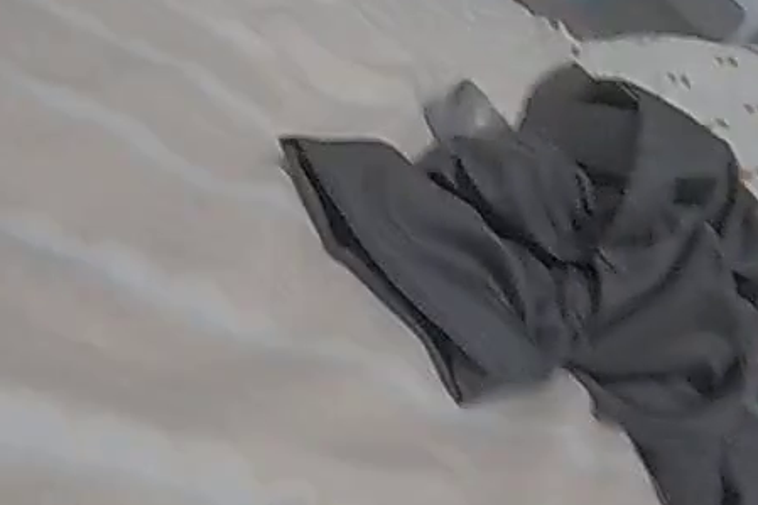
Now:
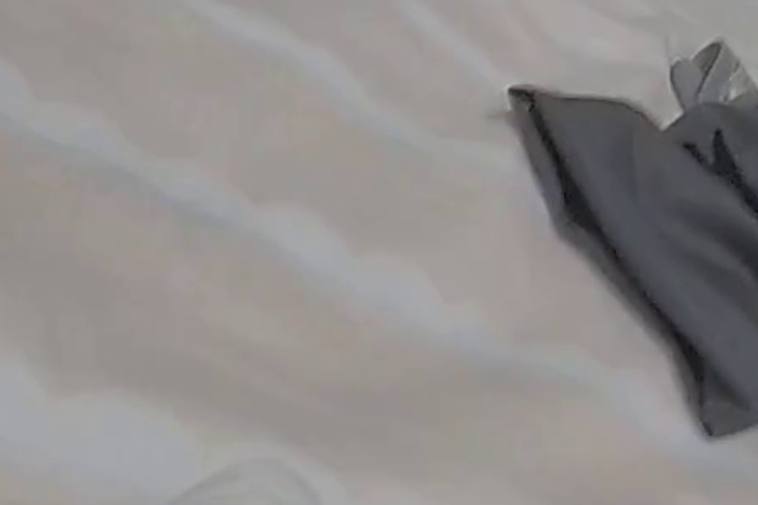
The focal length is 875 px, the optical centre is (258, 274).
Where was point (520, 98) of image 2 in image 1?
[288, 145]
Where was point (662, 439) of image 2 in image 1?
[419, 404]
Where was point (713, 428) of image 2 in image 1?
[461, 394]
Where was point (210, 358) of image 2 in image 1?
[66, 359]
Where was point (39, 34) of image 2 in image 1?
out of view
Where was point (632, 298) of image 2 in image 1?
[390, 298]
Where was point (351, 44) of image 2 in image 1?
[150, 110]
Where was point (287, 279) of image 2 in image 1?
[116, 299]
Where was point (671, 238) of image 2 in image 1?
[418, 249]
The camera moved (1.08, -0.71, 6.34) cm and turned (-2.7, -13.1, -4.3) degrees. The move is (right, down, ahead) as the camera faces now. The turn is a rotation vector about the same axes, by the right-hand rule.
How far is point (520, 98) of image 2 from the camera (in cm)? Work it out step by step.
Match in image 1: (288, 145)
Lens distortion: too large to triangulate
Depth ≈ 29.2 cm
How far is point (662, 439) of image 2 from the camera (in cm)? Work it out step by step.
Match in image 1: (419, 404)
Lens distortion: too large to triangulate
Depth ≈ 24.0 cm
